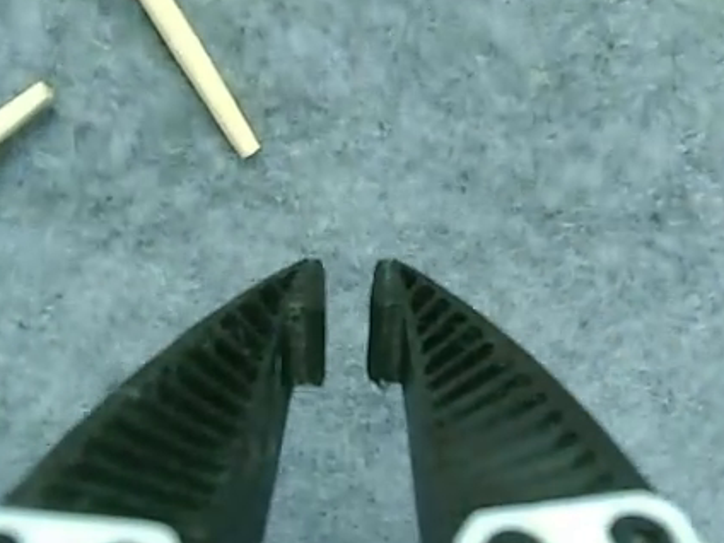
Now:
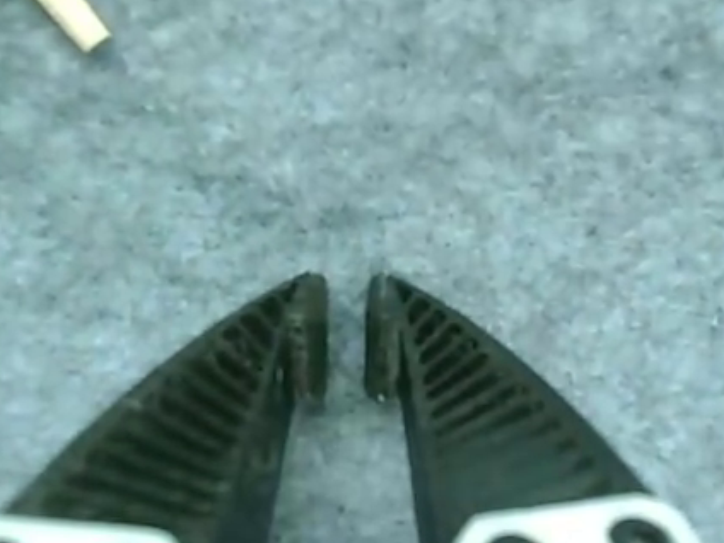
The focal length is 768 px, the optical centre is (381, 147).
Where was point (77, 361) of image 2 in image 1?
hidden
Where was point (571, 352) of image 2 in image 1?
hidden
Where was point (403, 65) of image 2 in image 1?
[462, 189]
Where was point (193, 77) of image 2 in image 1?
[312, 182]
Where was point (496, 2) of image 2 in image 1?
[534, 152]
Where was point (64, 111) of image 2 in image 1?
[219, 194]
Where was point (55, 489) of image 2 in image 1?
on the gripper
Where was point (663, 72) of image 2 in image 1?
[649, 215]
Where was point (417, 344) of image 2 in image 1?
on the gripper
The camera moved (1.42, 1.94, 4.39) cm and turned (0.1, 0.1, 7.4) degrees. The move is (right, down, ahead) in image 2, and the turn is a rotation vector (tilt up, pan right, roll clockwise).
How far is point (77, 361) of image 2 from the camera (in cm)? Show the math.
Match in image 1: hidden, so can't triangulate
Estimated depth ≈ 11.6 cm
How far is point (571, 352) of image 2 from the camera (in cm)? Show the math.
Match in image 1: hidden, so can't triangulate
Estimated depth ≈ 12.6 cm
